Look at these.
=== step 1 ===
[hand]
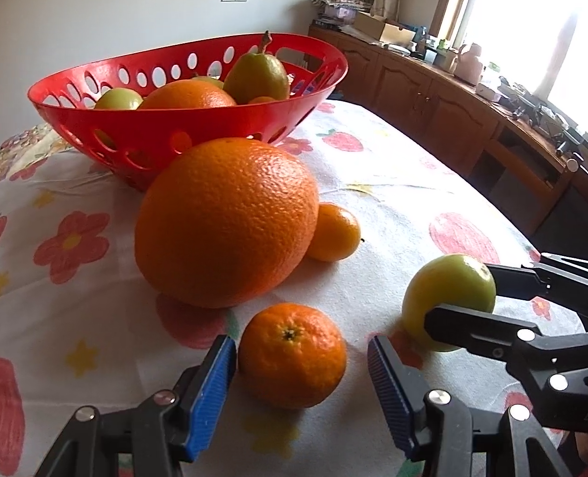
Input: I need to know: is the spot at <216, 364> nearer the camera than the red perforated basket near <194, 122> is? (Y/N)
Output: Y.
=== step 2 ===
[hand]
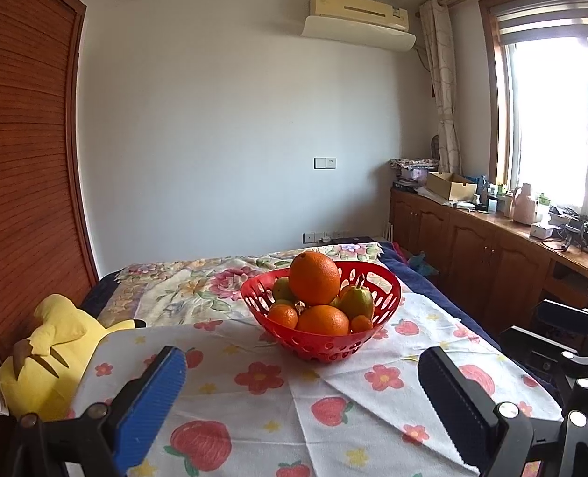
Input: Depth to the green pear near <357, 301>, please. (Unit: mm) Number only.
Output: 421
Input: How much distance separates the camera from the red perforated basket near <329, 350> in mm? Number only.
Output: 354
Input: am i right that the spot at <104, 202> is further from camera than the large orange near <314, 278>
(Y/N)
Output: Y.
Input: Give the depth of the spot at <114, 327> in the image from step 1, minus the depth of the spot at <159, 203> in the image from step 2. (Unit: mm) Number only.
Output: -1897
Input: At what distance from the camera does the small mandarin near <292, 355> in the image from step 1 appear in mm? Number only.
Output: 99
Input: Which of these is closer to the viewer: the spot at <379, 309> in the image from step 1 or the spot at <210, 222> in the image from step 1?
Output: spot at <210, 222> in the image from step 1
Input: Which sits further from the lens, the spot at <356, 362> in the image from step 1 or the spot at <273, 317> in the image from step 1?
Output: spot at <356, 362> in the image from step 1
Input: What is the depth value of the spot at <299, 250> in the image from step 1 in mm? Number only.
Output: 127
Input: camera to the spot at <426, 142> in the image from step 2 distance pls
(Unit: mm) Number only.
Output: 2280
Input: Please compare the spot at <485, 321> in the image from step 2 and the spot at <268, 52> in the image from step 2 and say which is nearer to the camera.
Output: spot at <485, 321> in the image from step 2
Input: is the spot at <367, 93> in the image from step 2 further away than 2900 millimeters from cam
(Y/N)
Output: N.
